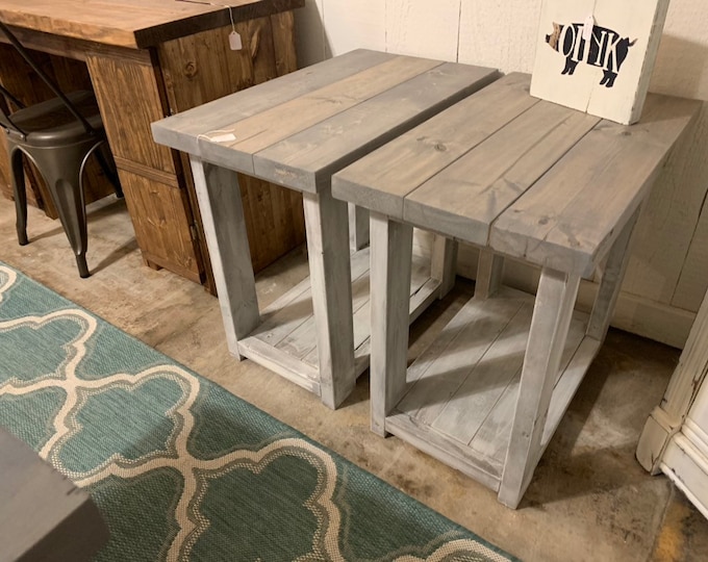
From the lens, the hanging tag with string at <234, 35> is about 1.97 meters away.
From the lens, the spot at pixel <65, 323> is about 2.16 meters away.
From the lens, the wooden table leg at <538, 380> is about 1.42 meters away.
